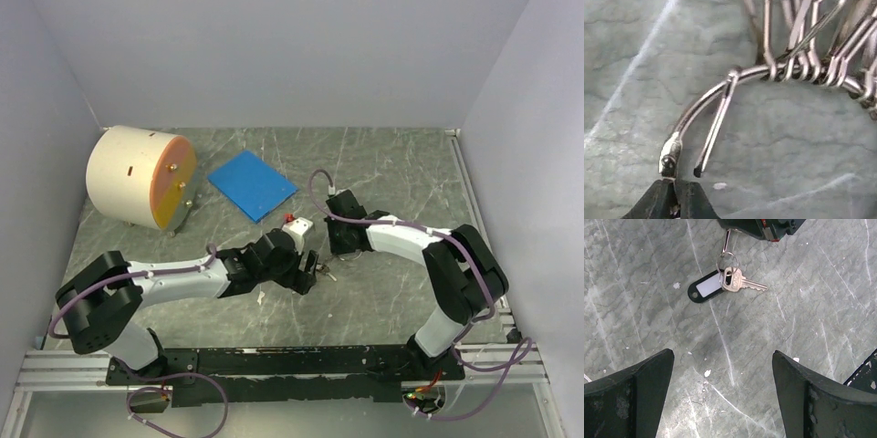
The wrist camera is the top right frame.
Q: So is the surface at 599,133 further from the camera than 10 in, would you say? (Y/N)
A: N
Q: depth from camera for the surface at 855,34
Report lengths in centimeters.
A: Approximately 13.1 cm
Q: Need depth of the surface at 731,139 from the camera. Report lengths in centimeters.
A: Approximately 14.5 cm
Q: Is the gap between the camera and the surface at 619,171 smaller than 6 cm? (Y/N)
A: N
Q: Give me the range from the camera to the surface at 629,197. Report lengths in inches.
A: Approximately 6.0 in
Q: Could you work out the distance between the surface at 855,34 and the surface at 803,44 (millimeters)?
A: Approximately 16 mm
